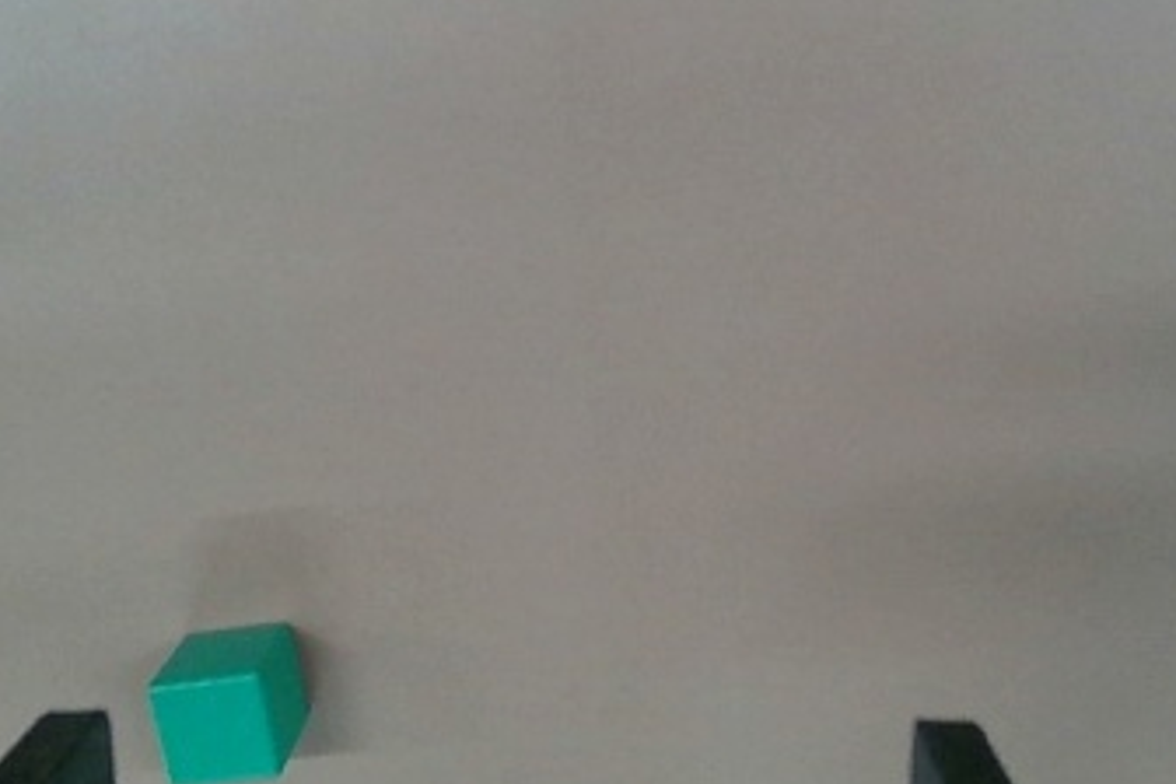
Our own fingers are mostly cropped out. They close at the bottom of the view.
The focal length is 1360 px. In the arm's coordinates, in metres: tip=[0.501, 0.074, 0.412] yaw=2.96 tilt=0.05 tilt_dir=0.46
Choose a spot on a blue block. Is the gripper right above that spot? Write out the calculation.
Blue block: pixel (232, 684)
Spot straight below the gripper: (622, 259)
Error right in the picture ≈ -0.162 m
Error up in the picture ≈ -0.173 m
Picture right, in the arm's axes = (cos(yaw), sin(yaw)) = (cos(2.96), sin(2.96)) = (-0.984, 0.181)
Picture up, in the arm's axes = (-sin(yaw), cos(yaw)) = (-0.181, -0.984)
Move = error right × picture right + error up × picture up = -0.162 × (-0.984, 0.181) + (-0.173) × (-0.181, -0.984) = (0.191, 0.141) m
Goal = tip + move = (0.501, 0.074) + (0.191, 0.141) = (0.692, 0.215) m
Length of the move = √(0.191² + 0.141²) = 0.237 m
Lined up (within 0.02 m)? 0.237 ≥ 0.02, so no
